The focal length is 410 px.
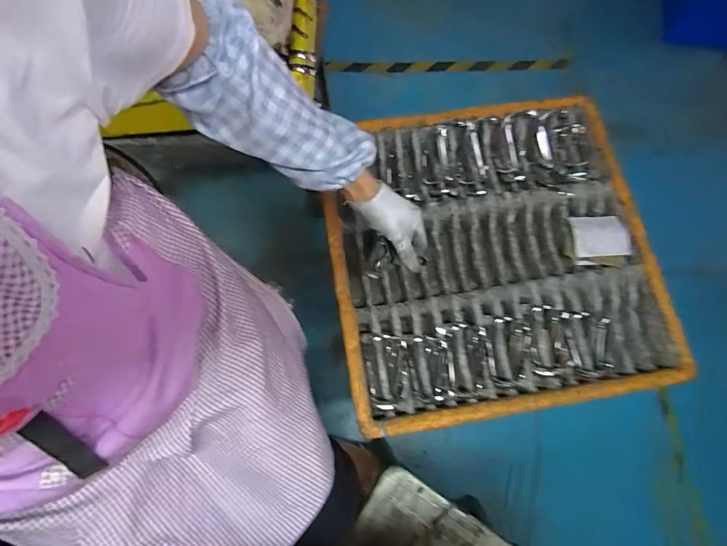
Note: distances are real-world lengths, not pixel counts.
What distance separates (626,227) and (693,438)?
0.883m

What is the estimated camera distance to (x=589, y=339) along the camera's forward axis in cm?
72.0

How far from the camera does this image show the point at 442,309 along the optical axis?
69.8 centimetres

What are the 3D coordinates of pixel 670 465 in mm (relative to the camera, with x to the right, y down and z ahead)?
(912, 571, 1226)

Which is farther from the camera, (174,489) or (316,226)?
(316,226)

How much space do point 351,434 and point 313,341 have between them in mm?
281

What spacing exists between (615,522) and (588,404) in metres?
0.329

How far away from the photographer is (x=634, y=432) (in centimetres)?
128.3

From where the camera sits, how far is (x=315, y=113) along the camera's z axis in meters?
0.462

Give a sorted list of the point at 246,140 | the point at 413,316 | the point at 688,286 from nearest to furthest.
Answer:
the point at 246,140 < the point at 413,316 < the point at 688,286

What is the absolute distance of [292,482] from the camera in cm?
51.0

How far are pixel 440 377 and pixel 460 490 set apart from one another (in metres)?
0.637

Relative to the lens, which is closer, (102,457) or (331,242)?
(102,457)

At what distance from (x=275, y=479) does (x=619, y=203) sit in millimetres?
740

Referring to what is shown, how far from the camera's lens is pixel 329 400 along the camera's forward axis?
1.174 meters

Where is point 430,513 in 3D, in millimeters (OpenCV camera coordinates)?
(119, 427, 733)

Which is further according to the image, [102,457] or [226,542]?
[226,542]

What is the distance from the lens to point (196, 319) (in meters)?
0.451

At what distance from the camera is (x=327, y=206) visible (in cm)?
74.4

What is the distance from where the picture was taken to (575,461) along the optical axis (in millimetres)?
1305

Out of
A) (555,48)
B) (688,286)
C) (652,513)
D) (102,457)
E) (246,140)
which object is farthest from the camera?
(555,48)

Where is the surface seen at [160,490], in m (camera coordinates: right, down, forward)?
(-0.224, 0.240, 0.456)

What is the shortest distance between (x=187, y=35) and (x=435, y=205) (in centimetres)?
50.8
